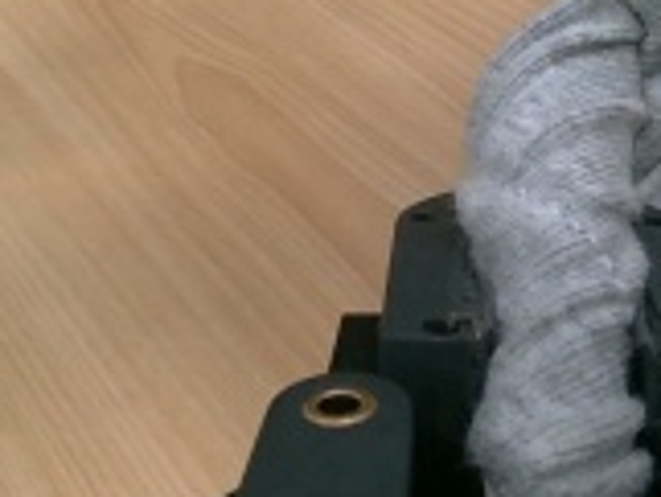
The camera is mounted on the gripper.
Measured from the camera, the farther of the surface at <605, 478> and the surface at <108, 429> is the surface at <108, 429>.
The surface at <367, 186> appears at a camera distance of 0.261 meters.
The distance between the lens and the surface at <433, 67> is 0.293 meters.
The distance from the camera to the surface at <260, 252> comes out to 0.250 meters.
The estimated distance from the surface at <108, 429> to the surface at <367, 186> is 0.096 meters.
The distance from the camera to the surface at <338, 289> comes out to 0.237 meters.
